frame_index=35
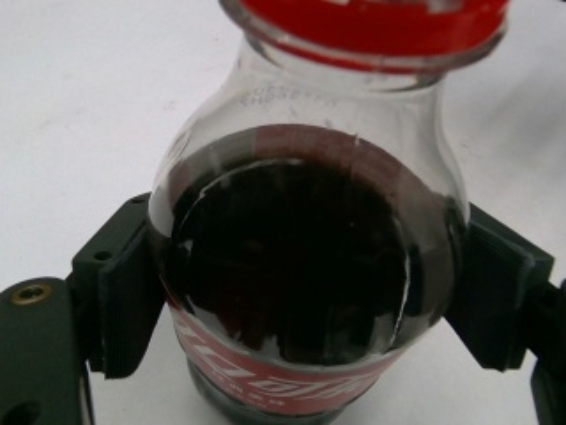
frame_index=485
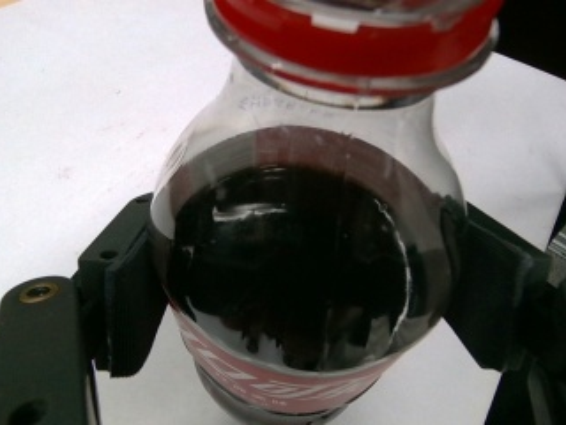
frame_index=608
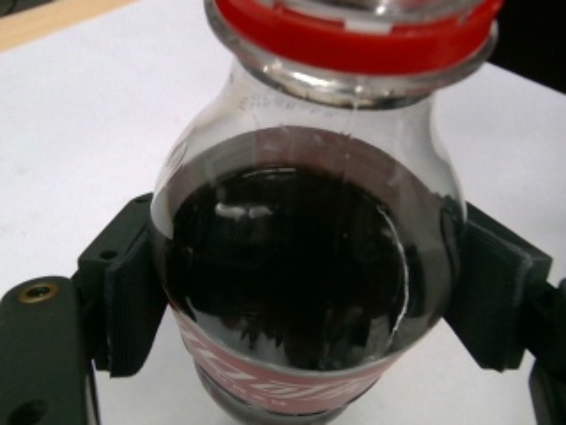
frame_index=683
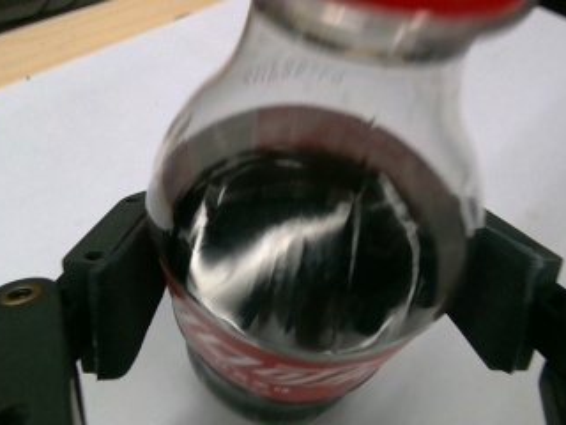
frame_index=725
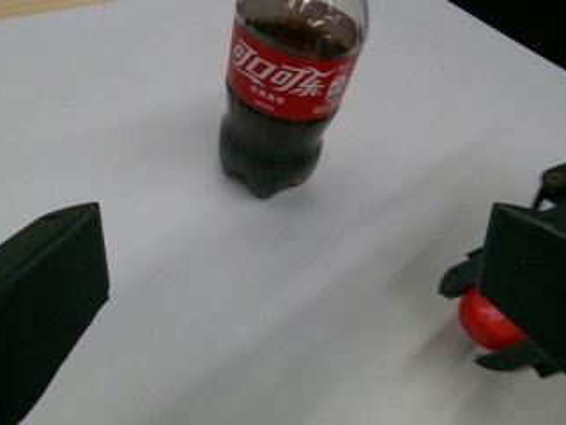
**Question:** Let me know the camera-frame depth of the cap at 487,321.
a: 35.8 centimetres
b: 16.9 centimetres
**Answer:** b

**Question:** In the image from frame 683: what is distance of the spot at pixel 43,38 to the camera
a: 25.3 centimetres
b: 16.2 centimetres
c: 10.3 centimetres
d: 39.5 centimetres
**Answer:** a

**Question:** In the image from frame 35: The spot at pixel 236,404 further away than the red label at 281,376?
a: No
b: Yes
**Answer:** b

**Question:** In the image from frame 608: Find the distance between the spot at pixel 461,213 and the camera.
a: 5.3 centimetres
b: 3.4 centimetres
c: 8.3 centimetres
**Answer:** c

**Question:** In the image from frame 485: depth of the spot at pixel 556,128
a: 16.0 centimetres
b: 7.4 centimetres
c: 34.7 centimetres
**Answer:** c

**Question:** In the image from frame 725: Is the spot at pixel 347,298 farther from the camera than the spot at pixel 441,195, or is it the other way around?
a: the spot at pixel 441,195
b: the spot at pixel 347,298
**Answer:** a

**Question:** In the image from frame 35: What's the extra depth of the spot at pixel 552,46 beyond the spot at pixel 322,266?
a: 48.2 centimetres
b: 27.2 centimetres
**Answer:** b

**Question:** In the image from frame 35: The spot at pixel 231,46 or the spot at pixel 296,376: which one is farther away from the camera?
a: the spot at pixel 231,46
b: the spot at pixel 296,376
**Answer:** a

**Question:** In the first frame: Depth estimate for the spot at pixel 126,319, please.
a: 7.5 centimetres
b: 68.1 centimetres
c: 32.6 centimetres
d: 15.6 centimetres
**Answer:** a

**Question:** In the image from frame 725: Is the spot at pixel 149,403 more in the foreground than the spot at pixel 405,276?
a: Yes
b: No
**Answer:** a

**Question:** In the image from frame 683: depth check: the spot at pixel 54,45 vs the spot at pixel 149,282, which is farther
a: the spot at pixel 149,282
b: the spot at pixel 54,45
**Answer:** b

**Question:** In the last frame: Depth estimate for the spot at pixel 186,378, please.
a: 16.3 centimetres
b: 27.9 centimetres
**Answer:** a

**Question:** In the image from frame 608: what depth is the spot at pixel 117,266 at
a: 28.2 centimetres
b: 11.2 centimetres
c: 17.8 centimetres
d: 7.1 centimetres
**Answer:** d

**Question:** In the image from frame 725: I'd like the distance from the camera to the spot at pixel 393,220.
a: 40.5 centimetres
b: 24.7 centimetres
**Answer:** b

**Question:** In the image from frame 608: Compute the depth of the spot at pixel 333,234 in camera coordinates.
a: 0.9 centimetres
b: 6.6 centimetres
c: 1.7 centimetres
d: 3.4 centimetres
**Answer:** b

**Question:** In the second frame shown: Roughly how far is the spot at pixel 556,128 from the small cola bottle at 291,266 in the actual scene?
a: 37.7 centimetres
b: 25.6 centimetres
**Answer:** a

